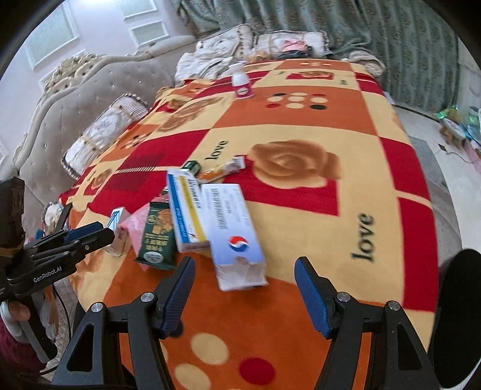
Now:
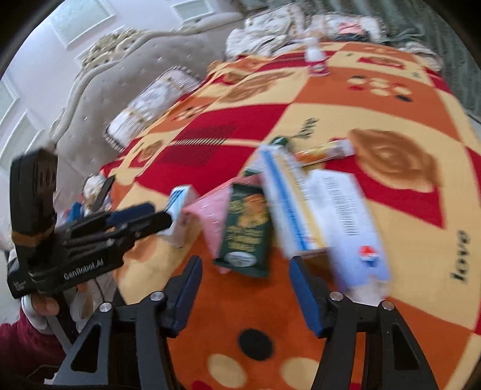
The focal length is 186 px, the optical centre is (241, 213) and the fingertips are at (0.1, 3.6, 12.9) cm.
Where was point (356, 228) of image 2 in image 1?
[227, 224]
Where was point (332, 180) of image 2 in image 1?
[216, 190]
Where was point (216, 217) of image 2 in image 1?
[139, 228]
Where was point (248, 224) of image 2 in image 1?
[159, 231]
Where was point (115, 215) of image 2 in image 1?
[71, 234]
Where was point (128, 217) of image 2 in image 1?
[80, 235]
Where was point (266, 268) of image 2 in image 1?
[173, 262]
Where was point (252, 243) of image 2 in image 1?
[161, 245]
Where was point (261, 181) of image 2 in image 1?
[168, 198]
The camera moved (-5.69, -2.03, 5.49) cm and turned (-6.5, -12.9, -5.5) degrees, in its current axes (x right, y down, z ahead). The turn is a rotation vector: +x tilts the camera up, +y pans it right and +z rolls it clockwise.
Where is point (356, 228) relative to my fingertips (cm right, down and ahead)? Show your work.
Same point in image 1: (227, 224)
Lens distortion: too large to triangulate
Depth by eye: about 11.8 cm
Right of the camera: about 8.4 cm
Down from the camera: about 1.1 cm
Offset = (right, down, depth) - fingertips = (8.4, 1.1, 11.8) - (0.1, 3.6, 12.9) = (8.3, -2.5, -1.1) cm
Between the fingers? no
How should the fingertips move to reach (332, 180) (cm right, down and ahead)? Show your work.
Same point in image 1: (216, 190)
Lens distortion: too large to triangulate
Depth by eye: about 14.7 cm
Right of the camera: about 7.9 cm
Down from the camera: about -2.9 cm
Offset = (right, down, depth) - fingertips = (7.9, -2.9, 14.7) - (0.1, 3.6, 12.9) = (7.8, -6.5, 1.8) cm
Between the fingers? no
